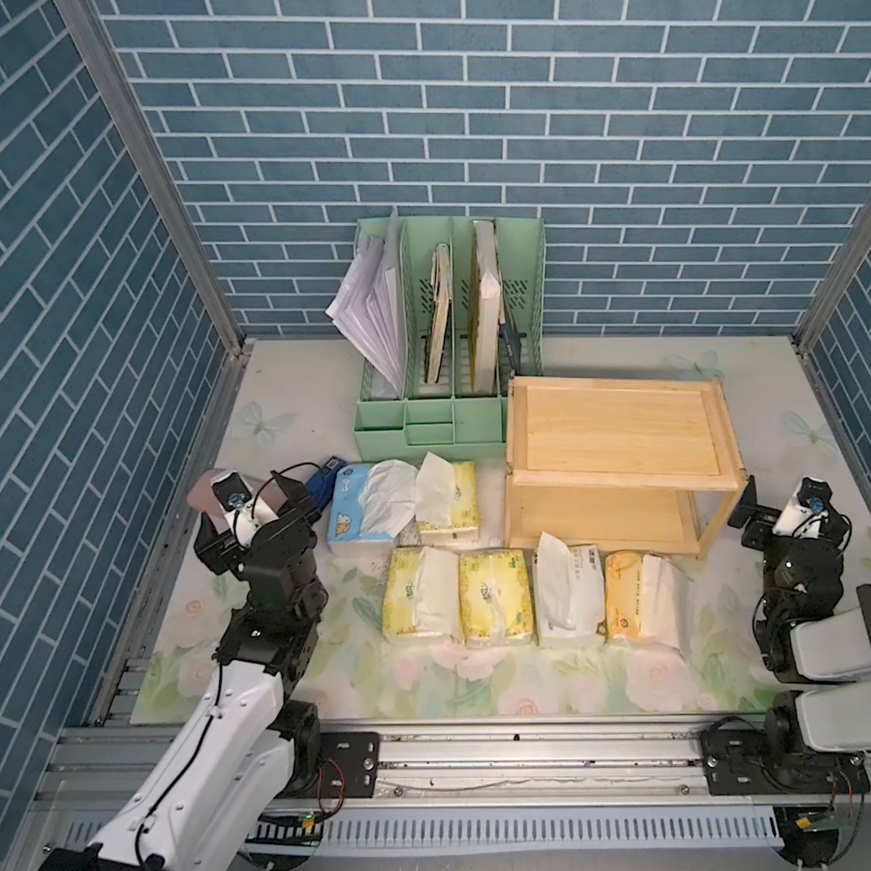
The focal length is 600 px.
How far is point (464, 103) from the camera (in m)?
0.904
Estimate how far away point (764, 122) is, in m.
0.932
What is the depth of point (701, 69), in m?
0.866
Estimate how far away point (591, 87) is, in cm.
88.7
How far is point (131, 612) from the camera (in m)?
0.925
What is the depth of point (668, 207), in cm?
104.1
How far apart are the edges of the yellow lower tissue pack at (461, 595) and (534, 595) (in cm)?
10.3
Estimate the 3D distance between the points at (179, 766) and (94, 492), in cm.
49.5
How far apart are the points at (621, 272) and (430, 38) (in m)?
0.526
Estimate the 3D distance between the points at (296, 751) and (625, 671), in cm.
43.2
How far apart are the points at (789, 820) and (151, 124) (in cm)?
130.6
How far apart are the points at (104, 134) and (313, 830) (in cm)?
98.5
